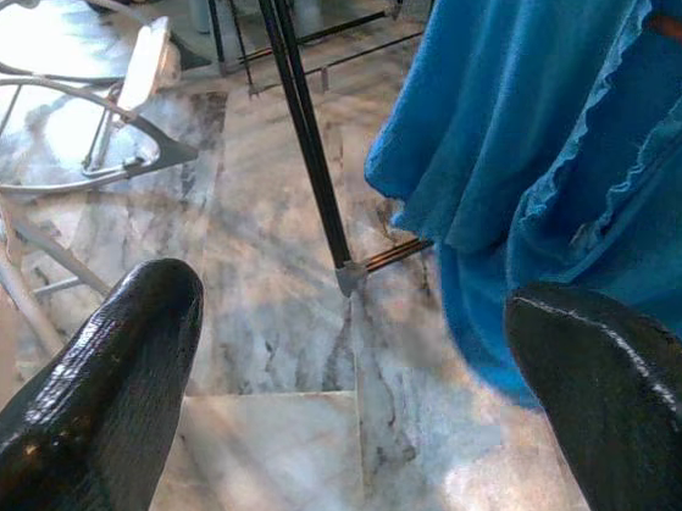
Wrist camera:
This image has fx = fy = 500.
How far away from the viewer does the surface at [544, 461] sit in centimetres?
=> 77.6
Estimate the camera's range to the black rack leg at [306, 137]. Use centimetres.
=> 76.3
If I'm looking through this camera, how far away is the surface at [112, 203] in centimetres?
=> 112.6
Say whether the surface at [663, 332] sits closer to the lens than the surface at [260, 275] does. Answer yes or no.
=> Yes
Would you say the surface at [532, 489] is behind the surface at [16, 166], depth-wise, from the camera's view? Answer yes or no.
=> No
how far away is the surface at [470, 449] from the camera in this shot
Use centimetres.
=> 79.2
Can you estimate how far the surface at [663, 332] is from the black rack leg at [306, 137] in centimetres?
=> 72.2
